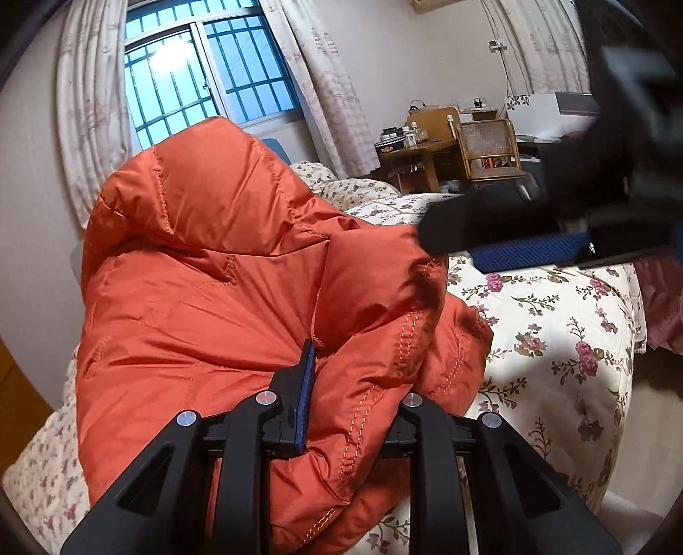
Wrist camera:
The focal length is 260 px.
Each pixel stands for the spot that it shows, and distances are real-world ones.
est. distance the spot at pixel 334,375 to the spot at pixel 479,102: 2.81 meters.
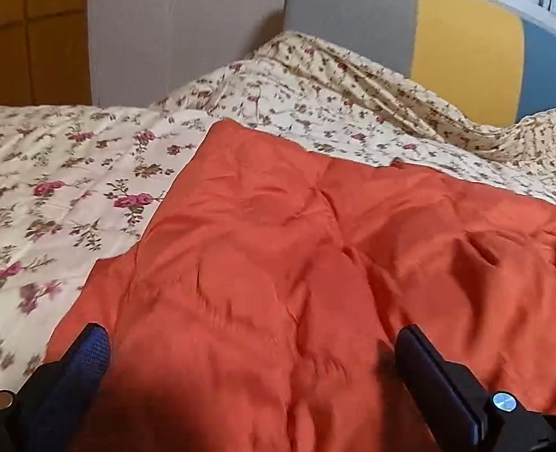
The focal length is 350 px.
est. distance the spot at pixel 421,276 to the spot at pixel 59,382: 0.14 meters.
